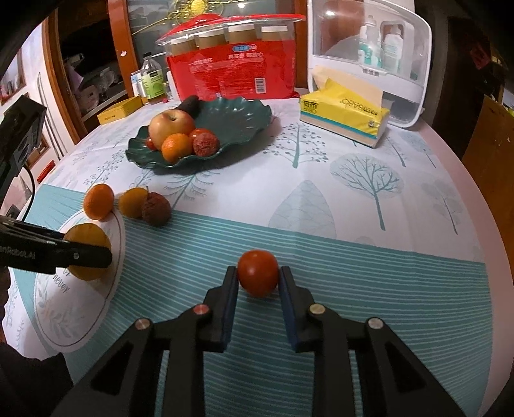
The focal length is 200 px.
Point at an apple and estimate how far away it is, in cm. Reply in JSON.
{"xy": [170, 122], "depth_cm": 21.2}
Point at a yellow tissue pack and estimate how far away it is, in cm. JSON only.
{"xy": [336, 109], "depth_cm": 24.1}
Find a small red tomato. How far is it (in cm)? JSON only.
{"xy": [257, 267], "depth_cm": 10.8}
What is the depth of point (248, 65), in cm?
31.9
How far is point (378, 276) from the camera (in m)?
0.129
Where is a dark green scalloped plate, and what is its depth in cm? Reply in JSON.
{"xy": [238, 119], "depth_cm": 30.6}
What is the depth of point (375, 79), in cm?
23.9
